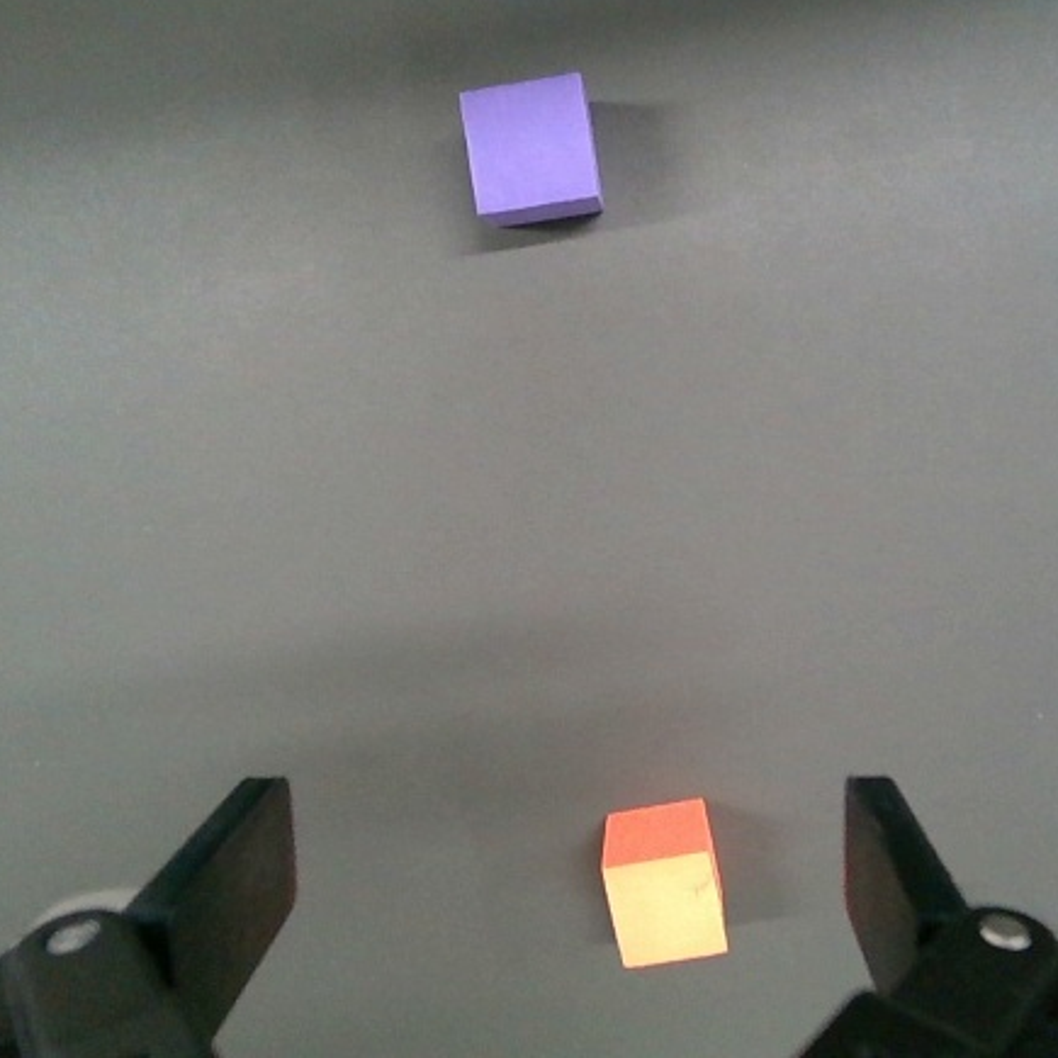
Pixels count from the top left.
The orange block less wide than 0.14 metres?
Yes.
